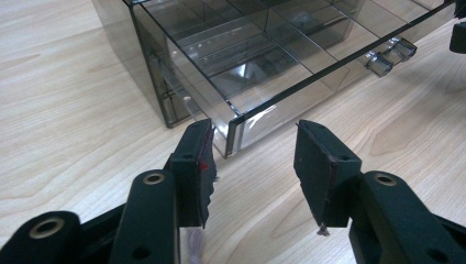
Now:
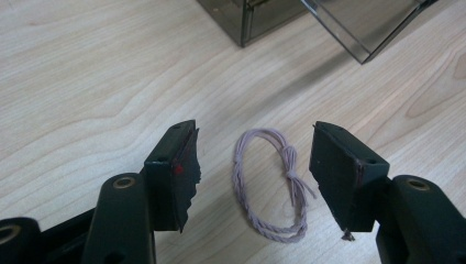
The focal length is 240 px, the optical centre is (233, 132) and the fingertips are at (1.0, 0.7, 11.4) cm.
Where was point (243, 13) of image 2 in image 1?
[160, 101]
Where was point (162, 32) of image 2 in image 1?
[100, 114]
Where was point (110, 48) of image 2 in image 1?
[48, 129]
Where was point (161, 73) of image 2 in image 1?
[89, 152]
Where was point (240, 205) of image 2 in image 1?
out of view
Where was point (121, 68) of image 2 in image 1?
[53, 148]
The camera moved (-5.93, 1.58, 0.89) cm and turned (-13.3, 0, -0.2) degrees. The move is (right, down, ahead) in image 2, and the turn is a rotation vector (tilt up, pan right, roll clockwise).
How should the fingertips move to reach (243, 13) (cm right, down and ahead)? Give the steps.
Same point in image 1: (160, 101)
Lens distortion: small
Without the rotation = (160, 101) rotated by (13.3, 0, 0.2) degrees = (156, 41)
Shift in x = 156 - 243 = -87 px
Pixels from centre = 156 - 233 = -77 px
Depth = (focal length × move right - pixels from centre × move ahead) / shift = (240 × (-5.93) - (-77) × 0.89) / (-87) = (-1423.2 - (-68.53)) / (-87) = -1354.67 / (-87) = 15.6 cm
Right of the camera = (x - centre x) × depth / focal length = (243 - 233) × 15.6 / 240 = 0.7 cm
Down from the camera = (y - centre y) × depth / focal length = (13 - 132) × 15.6 / 240 = -7.7 cm
From the fingertips = (right, down, depth) - fingertips = (0.7, -7.7, 15.6) - (1.0, 0.7, 11.4) = (-0.3, -8.4, 4.2) cm
Would closing now pinch that exact spot? no
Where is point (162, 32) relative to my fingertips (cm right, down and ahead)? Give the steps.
Same point in image 1: (100, 114)
Lens distortion: small
Without the rotation = (100, 114) rotated by (13.3, 0, 0.2) degrees = (94, 55)
Shift in x = 94 - 162 = -68 px
Pixels from centre = 94 - 233 = -139 px
Depth = (focal length × move right - pixels from centre × move ahead) / shift = (240 × (-5.93) - (-139) × 0.89) / (-68) = (-1423.2 - (-123.71)) / (-68) = -1299.49 / (-68) = 19.1 cm
Right of the camera = (x - centre x) × depth / focal length = (162 - 233) × 19.1 / 240 = -5.7 cm
Down from the camera = (y - centre y) × depth / focal length = (32 - 132) × 19.1 / 240 = -8.0 cm
From the fingertips = (right, down, depth) - fingertips = (-5.7, -8.0, 19.1) - (1.0, 0.7, 11.4) = (-6.7, -8.7, 7.7) cm
Would closing now pinch that exact spot? no
